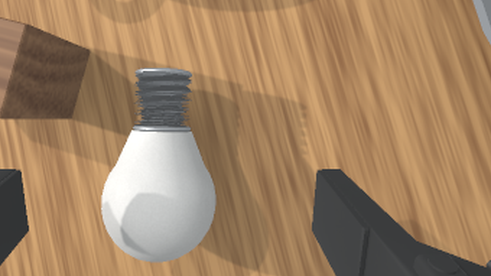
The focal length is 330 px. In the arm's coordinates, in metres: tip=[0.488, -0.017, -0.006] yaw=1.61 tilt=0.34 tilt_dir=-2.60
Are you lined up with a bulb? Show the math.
Bulb: pixel (159, 177)
Spot straight below the gripper: (180, 190)
Error right in the image ≈ -0.009 m
Error up in the image ≈ 0.005 m
Image right, in the arm's axes = (cos(yaw), sin(yaw)) = (cos(1.61), sin(1.61)) = (-0.039, 0.999)
Image up, in the arm's axes = (-sin(yaw), cos(yaw)) = (-0.999, -0.039)
Move = error right × image right + error up × image up = -0.009 × (-0.039, 0.999) + 0.005 × (-0.999, -0.039) = (-0.005, -0.009) m
Goal = tip + move = (0.488, -0.017) + (-0.005, -0.009) = (0.483, -0.026) m
Distance to move = √((-0.005)² + (-0.009)²) = 0.010 m
Lined up (within 0.02 m)? 0.010 < 0.02, so yes
